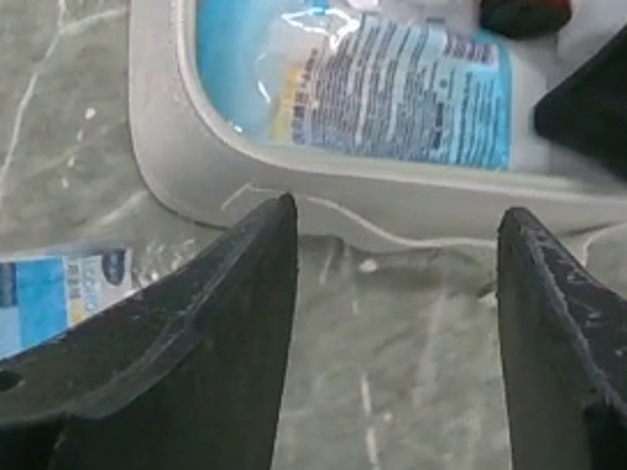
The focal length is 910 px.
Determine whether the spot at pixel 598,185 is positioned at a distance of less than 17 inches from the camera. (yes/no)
yes
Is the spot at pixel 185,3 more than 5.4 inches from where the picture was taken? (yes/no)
yes
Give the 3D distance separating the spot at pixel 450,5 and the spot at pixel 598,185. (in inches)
4.9
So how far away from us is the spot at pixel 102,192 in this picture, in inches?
13.9
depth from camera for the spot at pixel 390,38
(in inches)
14.9
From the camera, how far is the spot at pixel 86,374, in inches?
3.3
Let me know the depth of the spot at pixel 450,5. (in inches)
16.2
